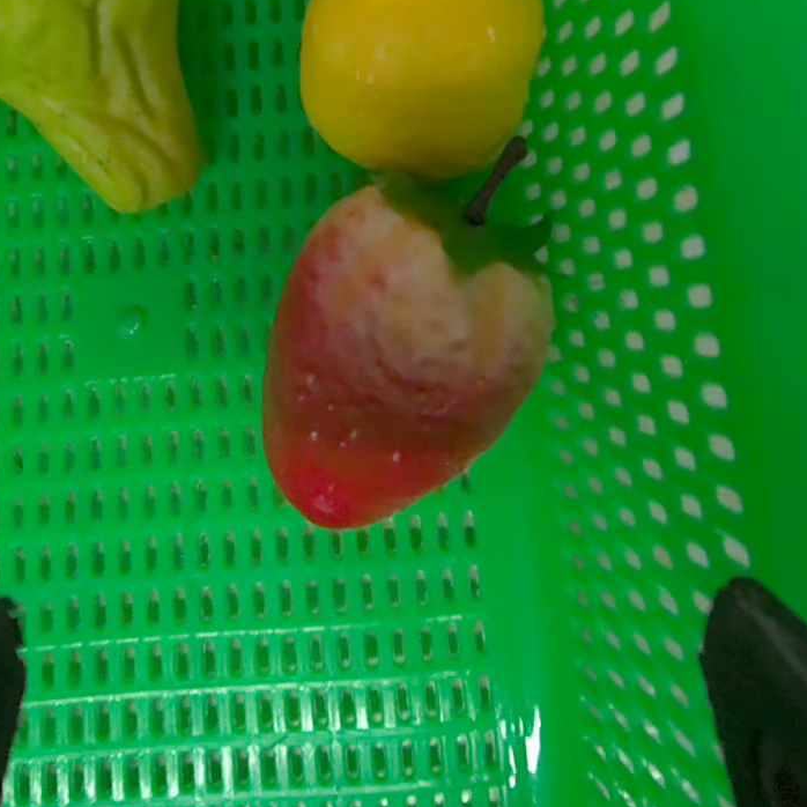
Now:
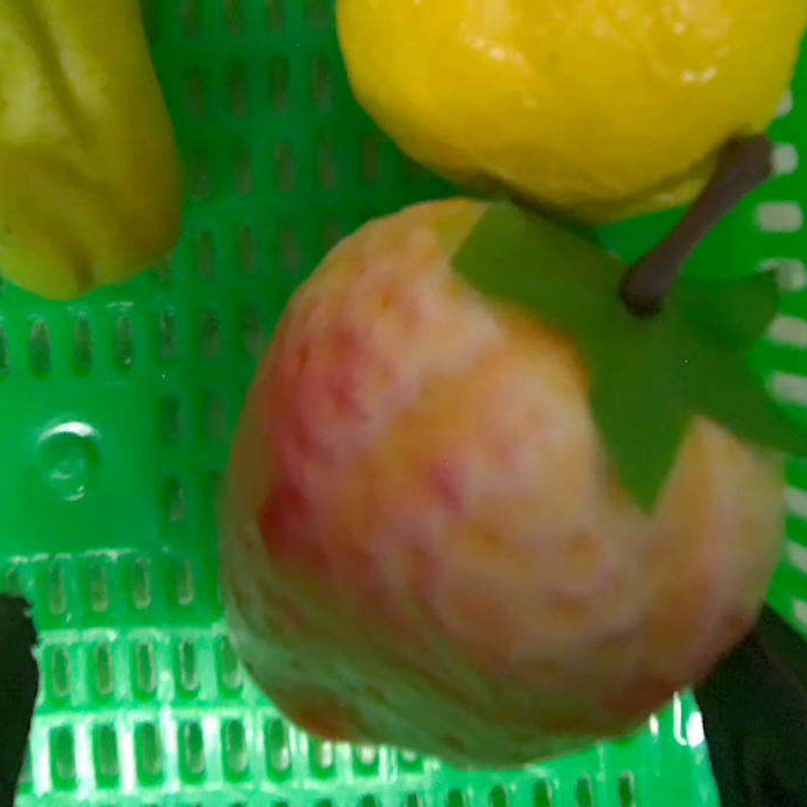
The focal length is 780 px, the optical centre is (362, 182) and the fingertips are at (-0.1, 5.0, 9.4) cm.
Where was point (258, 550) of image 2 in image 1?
[287, 333]
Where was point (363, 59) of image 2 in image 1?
[316, 99]
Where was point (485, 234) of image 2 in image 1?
[394, 184]
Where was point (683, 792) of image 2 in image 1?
[502, 519]
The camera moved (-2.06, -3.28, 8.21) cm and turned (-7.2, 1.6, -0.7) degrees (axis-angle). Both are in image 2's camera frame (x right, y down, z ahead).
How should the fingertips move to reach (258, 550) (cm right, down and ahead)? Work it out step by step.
Match in image 1: (287, 333)
Lens distortion: small
Corrected for the turn = (287, 333) rotated by (7.2, -1.6, 0.7) degrees = (265, 232)
Parallax in y = 232 - 550 = -318 px
Pixels from centre = 232 - 182 = 50 px
Depth = (focal length * move down - pixels from centre * move ahead) / parallax = (780 * (-3.28) - 50 * 8.21) / (-318) = (-2558.4 - 410.5) / (-318) = -2968.9 / (-318) = 9.3 cm
Right of the camera ≈ -1.2 cm
Down from the camera ≈ 4.1 cm
From the fingertips = (right, down, depth) - fingertips = (-1.2, 4.1, 9.3) - (-0.1, 5.0, 9.4) = (-1.1, -0.9, -0.1) cm
Between the fingers? yes
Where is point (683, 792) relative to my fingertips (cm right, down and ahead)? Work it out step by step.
Match in image 1: (502, 519)
Lens distortion: small
Corrected for the turn = (502, 519) rotated by (7.2, -1.6, 0.7) degrees = (471, 408)
Parallax in y = 408 - 792 = -384 px
Pixels from centre = 408 - 182 = 226 px
Depth = (focal length * move down - pixels from centre * move ahead) / parallax = (780 * (-3.28) - 226 * 8.21) / (-384) = (-2558.4 - 1855.46) / (-384) = -4413.86 / (-384) = 11.5 cm
Right of the camera ≈ 4.8 cm
Down from the camera ≈ 8.5 cm
From the fingertips = (right, down, depth) - fingertips = (4.8, 8.5, 11.5) - (-0.1, 5.0, 9.4) = (4.9, 3.5, 2.1) cm
Between the fingers? no
